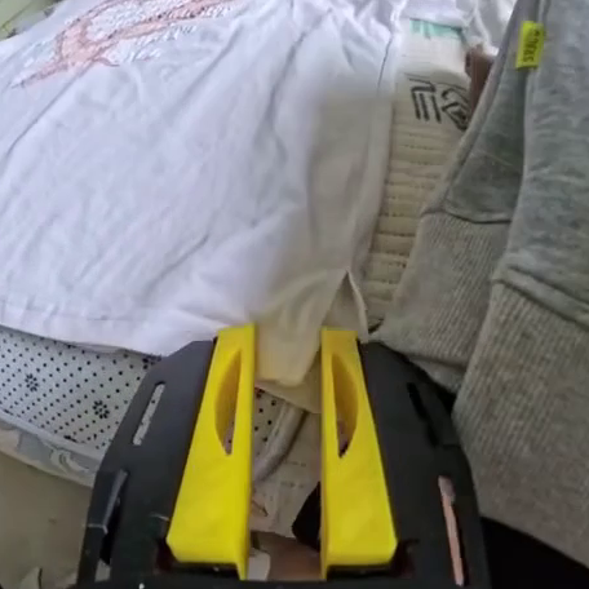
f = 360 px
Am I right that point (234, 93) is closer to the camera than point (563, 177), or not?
nope
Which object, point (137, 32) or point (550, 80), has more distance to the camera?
Out of point (137, 32) and point (550, 80), the one further from the camera is point (137, 32).
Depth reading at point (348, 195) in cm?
Point (348, 195) is at a depth of 23.9 centimetres.
